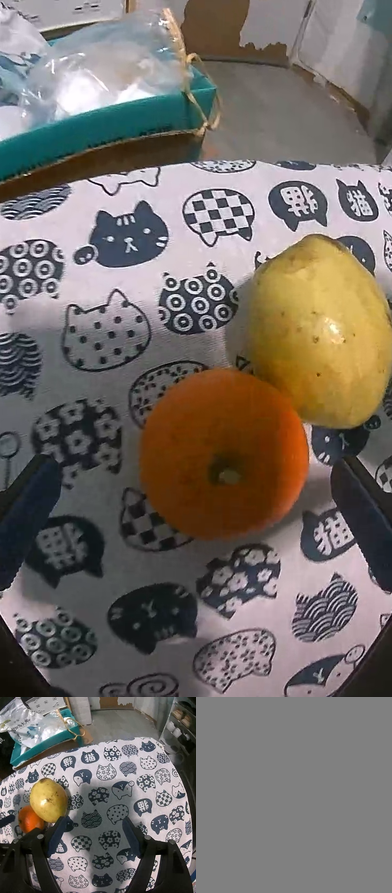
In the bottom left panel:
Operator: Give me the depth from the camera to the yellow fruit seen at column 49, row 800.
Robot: around 0.129 m
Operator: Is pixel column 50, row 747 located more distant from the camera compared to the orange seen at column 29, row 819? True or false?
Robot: true
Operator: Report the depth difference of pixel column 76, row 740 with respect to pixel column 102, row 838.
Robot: around 0.167 m
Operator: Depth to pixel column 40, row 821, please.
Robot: around 0.148 m
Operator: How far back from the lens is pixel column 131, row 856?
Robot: around 0.141 m
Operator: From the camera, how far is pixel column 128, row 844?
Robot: around 0.150 m
